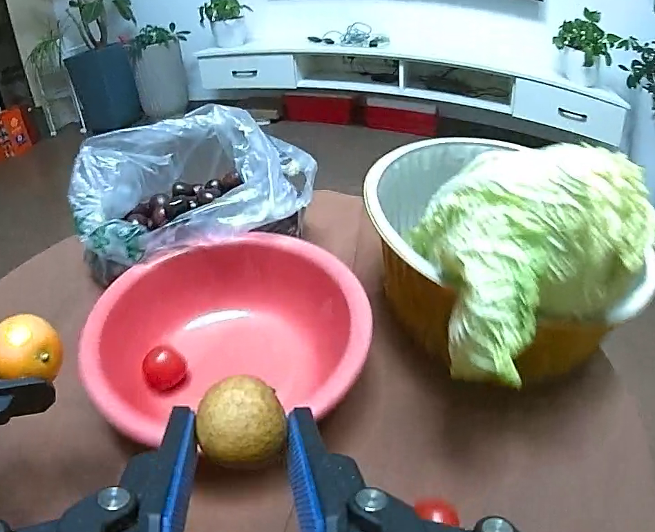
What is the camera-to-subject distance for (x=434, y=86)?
1.856m

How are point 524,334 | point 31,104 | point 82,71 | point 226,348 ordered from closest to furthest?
1. point 524,334
2. point 226,348
3. point 82,71
4. point 31,104

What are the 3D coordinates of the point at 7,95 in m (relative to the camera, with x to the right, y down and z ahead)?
(-2.297, -1.406, 2.345)

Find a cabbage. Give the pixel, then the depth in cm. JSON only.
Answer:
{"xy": [543, 242], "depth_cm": 18.5}

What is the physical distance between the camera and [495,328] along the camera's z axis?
0.184m

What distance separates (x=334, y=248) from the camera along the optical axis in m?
0.430

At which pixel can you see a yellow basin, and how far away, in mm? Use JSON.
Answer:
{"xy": [397, 193], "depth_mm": 366}

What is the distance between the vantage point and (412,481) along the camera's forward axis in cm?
23.6

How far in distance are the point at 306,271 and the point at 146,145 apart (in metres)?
0.237

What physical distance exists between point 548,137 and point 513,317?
2102mm

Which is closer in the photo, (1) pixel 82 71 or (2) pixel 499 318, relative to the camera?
(2) pixel 499 318

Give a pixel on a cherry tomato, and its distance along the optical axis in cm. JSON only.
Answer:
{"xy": [163, 367], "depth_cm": 27.0}

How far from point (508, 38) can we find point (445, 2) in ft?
1.103

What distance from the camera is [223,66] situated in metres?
1.916

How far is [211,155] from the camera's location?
0.469 m

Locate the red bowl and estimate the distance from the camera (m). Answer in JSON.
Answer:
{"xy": [327, 283], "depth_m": 0.311}

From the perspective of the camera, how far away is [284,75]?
1874mm

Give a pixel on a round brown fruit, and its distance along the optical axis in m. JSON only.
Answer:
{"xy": [240, 431], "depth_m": 0.105}

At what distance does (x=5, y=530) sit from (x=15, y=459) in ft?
0.854

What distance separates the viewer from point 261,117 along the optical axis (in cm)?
215.6

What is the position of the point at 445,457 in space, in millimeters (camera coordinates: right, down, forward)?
(82, 120, 250)

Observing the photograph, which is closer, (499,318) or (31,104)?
(499,318)
